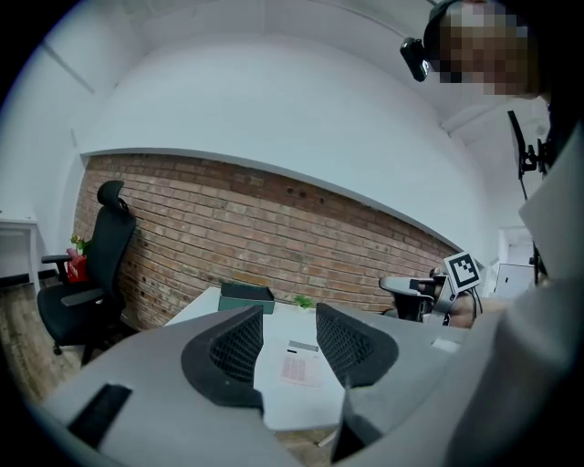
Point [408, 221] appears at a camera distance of 79.3 centimetres.
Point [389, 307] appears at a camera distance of 85.5 centimetres.
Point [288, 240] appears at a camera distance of 77.5 centimetres.
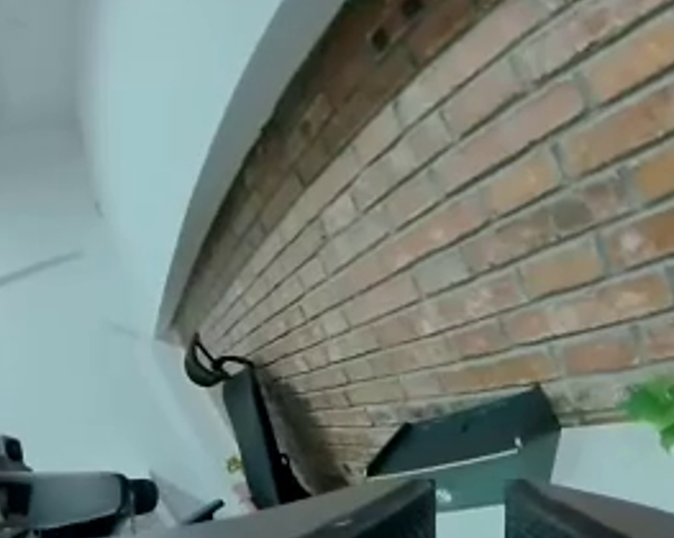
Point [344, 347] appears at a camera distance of 89.6 centimetres.
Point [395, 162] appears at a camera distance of 59.4 centimetres.
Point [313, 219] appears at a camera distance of 83.1 centimetres.
